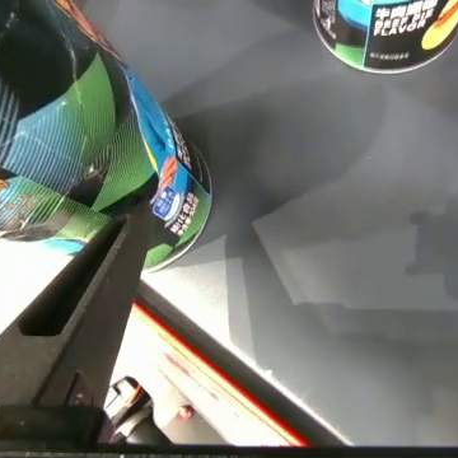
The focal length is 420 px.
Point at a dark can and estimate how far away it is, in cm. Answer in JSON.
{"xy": [386, 36], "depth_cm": 15.3}
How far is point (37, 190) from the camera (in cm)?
9.1
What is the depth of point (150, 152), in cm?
11.8
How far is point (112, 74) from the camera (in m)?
0.101
